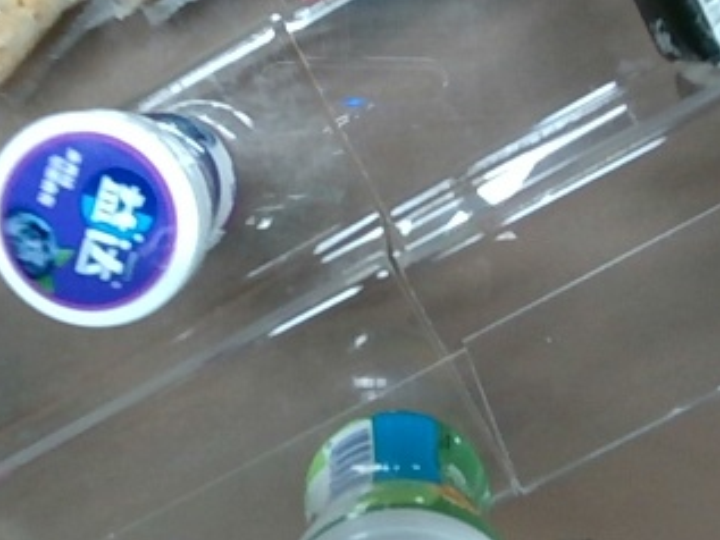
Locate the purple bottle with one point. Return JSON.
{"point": [105, 216]}
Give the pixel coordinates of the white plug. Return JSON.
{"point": null}
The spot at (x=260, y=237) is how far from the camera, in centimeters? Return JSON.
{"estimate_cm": 38.9}
